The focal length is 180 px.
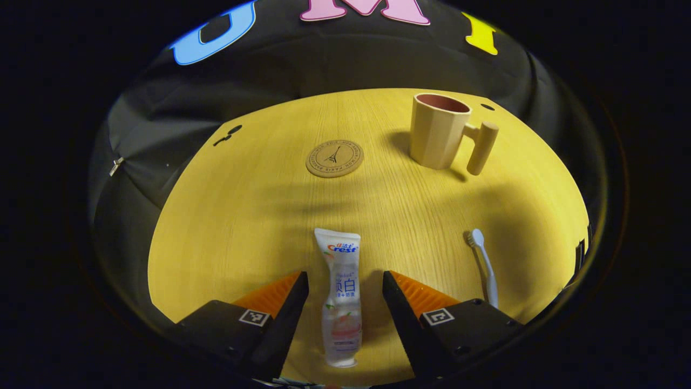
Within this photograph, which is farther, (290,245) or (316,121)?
(316,121)

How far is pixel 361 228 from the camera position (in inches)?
7.22

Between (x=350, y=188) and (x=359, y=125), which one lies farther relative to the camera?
(x=359, y=125)

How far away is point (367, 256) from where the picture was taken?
16.3 centimetres

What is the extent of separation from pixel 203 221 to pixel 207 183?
0.111 meters

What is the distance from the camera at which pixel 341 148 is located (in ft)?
0.890

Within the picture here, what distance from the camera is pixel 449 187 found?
199 millimetres

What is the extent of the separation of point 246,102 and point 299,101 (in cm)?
19.4

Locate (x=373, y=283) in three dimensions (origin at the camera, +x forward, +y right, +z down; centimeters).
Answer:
(14.5, 2.7, 9.2)

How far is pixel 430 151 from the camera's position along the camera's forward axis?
0.642 ft

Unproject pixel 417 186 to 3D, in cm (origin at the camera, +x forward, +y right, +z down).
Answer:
(20.8, 9.2, -1.7)

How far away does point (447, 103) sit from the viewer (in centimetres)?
17.5

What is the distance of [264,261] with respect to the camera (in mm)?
170

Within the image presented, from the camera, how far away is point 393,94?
40.4 cm

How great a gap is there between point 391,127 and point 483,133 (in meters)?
0.194

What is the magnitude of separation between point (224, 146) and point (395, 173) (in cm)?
43.3

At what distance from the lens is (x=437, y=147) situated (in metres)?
0.186

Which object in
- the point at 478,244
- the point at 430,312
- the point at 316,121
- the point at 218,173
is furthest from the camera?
the point at 316,121

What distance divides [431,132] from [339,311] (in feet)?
0.752

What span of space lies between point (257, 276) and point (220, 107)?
2.061 ft

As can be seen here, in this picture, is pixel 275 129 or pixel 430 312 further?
pixel 275 129

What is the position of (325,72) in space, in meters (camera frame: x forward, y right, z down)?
(0.380, -0.060, -0.423)

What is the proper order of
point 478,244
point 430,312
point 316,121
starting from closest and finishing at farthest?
point 430,312 < point 478,244 < point 316,121
